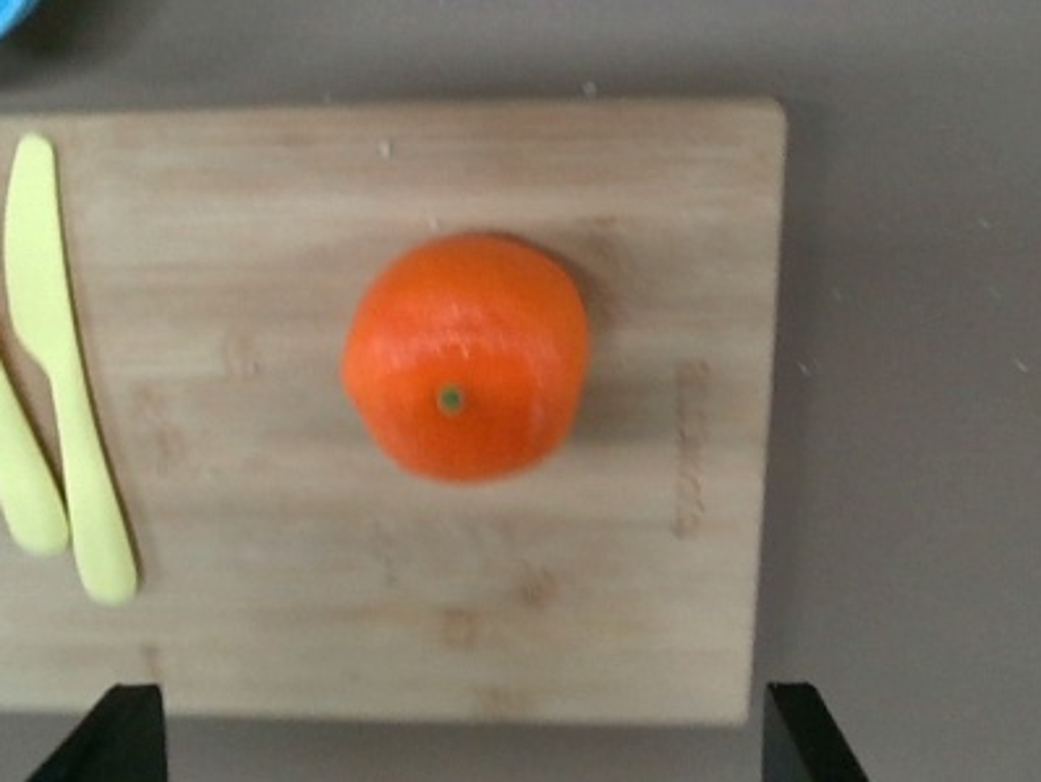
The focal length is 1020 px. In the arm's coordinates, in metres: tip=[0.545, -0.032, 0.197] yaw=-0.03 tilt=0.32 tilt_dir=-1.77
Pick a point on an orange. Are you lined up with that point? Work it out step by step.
Orange: pixel (466, 336)
Spot straight below the gripper: (518, 360)
Gap right in the image: about -0.014 m
Gap up in the image: about 0.007 m
Image right, in the arm's axes = (cos(yaw), sin(yaw)) = (cos(-0.03), sin(-0.03)) = (1.000, -0.030)
Image up, in the arm's axes = (-sin(yaw), cos(yaw)) = (0.030, 1.000)
Move = gap right * image right + gap up * image up = -0.014 * (1.000, -0.030) + 0.007 * (0.030, 1.000) = (-0.014, 0.007) m
Goal = tip + move = (0.545, -0.032) + (-0.014, 0.007) = (0.531, -0.025) m
Distance to move = sqrt((-0.014)^2 + 0.007^2) = 0.016 m
Lined up (within 0.02 m)? 0.016 < 0.02, so yes
